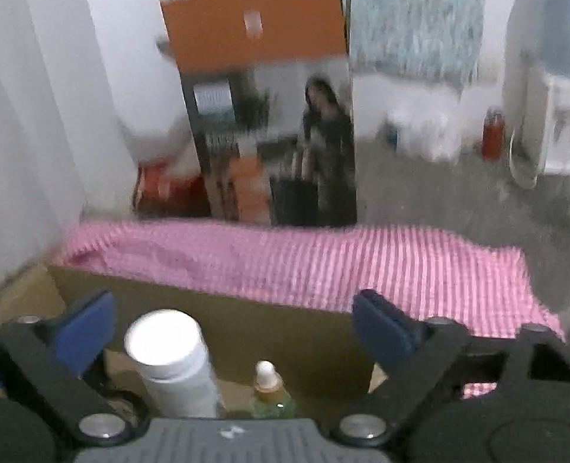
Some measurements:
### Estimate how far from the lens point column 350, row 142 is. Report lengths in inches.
I'd estimate 46.4 in.

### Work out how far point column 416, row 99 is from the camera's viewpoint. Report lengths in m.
That's 1.706 m.

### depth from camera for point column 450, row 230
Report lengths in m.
1.315 m, roughly.

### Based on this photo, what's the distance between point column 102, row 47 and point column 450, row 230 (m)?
I'd say 1.269 m.

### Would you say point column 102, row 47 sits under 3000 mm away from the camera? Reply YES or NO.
YES

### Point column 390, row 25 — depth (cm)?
I'd estimate 155.4 cm.

